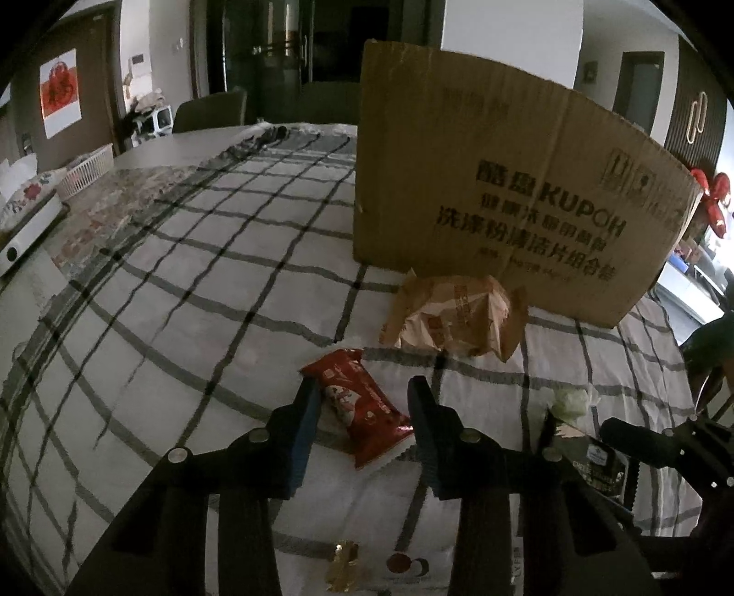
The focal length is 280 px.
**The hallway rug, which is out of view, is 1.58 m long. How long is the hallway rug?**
The hallway rug is 1.58 m long.

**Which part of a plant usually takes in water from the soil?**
The roots

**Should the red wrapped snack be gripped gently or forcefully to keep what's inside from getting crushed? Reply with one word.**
Gently

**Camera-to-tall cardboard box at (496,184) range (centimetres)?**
approx. 12.6 cm

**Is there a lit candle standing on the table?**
No, there is no lit candle on the table.

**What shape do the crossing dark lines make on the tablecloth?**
They form a grid of four-sided boxes, roughly squares or rectangles.

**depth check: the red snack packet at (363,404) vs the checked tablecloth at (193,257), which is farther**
the checked tablecloth

